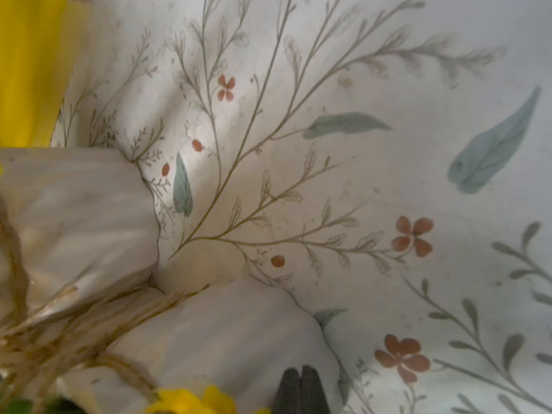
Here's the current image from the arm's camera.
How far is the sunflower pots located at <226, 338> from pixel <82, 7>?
I'd say 21.4 cm.
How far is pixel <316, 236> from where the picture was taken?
It's about 12.6 cm away.
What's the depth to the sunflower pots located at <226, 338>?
About 10.7 cm.
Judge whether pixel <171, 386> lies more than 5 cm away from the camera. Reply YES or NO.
YES
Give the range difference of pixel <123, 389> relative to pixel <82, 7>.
Close to -11.9 cm.
